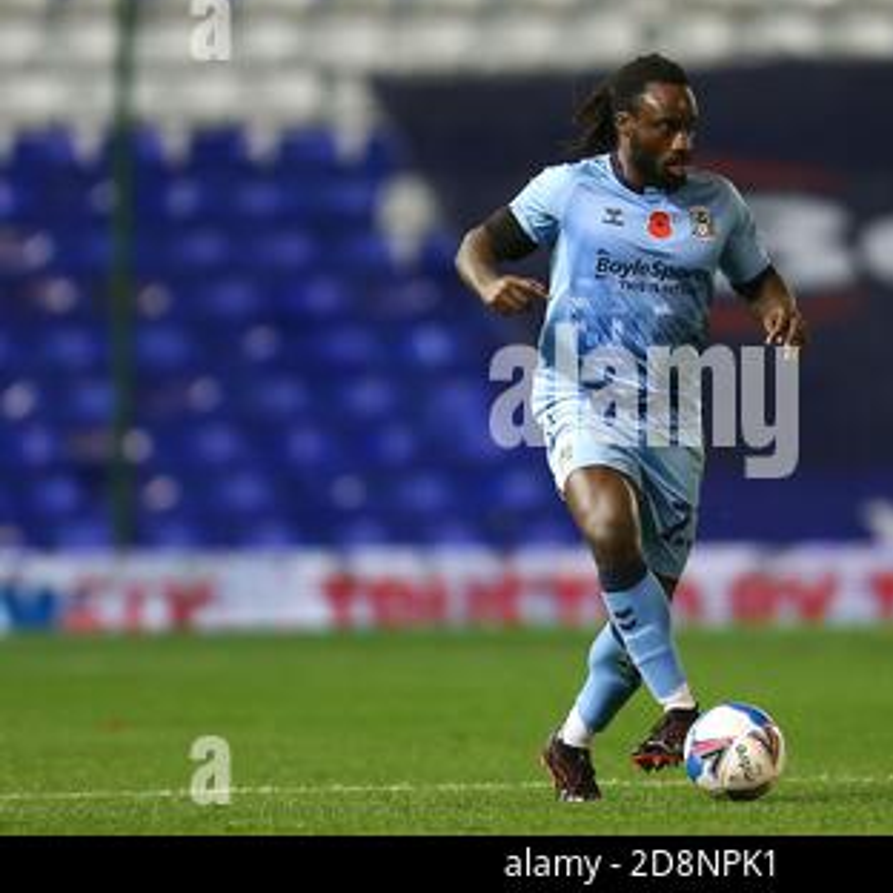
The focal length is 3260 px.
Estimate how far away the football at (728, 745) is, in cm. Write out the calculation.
Edge pixels: (682, 751), (786, 751)
Actual size ~ 29.7 cm
Size in the image = 786 - 682 = 104 px
Depth = focal length * actual size / size in the image = 3260 * 29.7 / 104 = 931.0 cm
